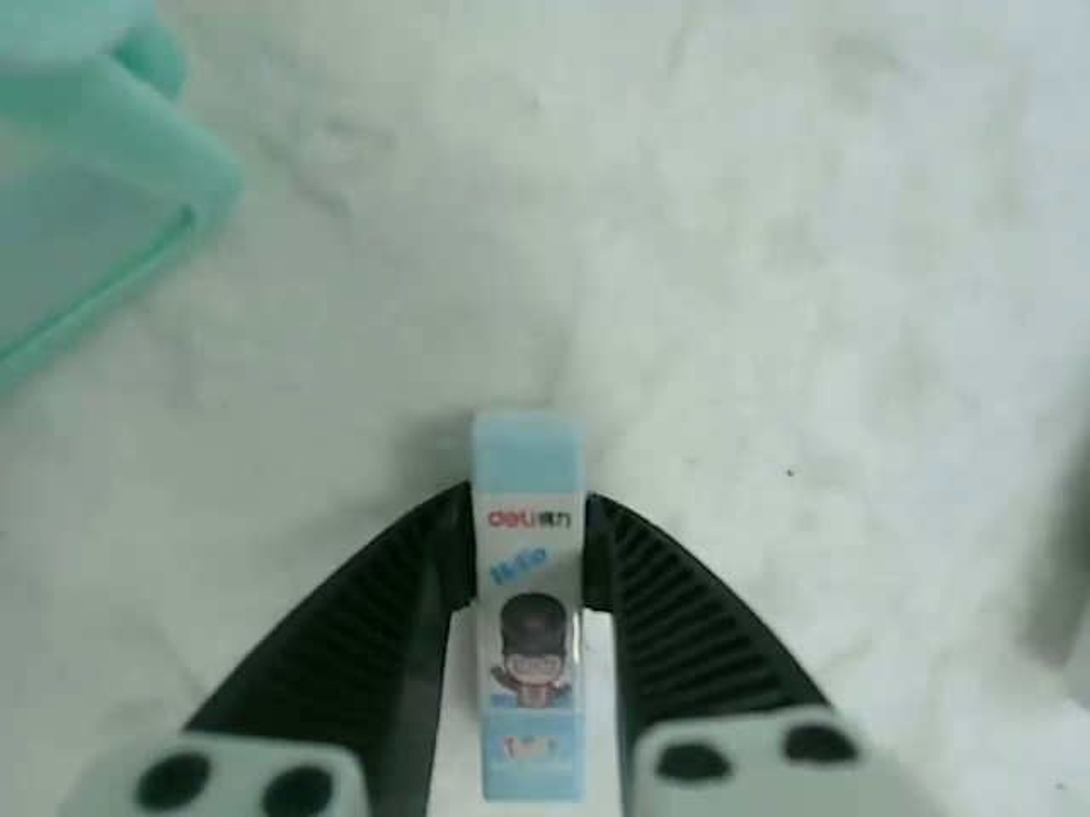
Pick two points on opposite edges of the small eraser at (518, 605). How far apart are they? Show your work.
Real size: about 1.6 cm
Edges: (476, 605), (579, 605)
Size in the image = 579 - 476 = 103 px
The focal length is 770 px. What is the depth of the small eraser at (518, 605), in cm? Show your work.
Distance = focal length * real size / size in the image = 770 * 1.6 / 103 = 12.0 cm
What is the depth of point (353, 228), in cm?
11.9
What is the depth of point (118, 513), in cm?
12.4
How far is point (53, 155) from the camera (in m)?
0.115
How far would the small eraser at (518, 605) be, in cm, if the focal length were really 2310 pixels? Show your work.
Distance = focal length * real size / size in the image = 2310 * 1.6 / 103 = 35.9 cm
